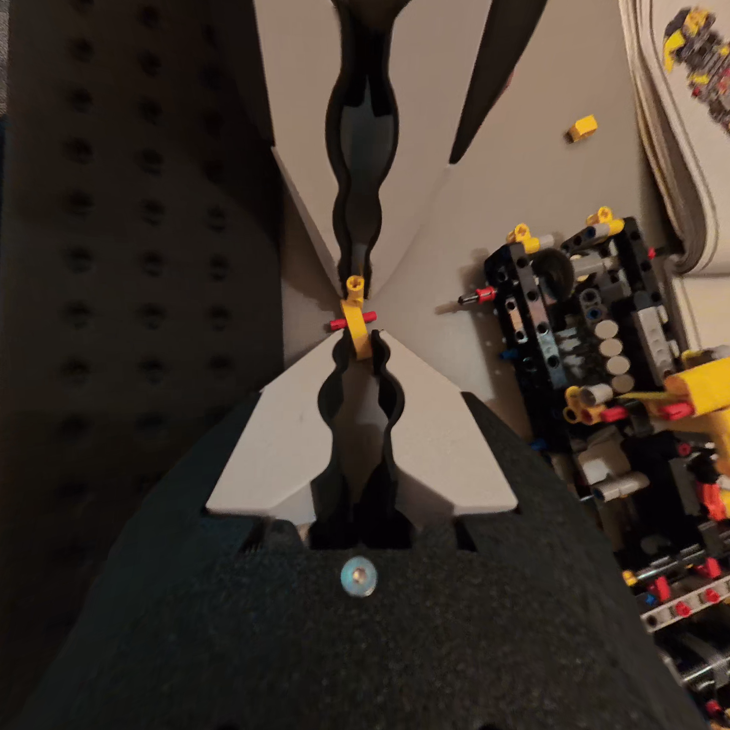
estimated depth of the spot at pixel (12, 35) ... 11.8 centimeters
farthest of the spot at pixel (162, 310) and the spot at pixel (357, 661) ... the spot at pixel (162, 310)
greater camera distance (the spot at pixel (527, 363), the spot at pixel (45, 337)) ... the spot at pixel (527, 363)
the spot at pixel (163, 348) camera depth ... 12.0 centimeters
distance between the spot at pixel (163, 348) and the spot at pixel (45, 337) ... 3.8 centimeters
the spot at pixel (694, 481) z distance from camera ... 14.0 centimeters
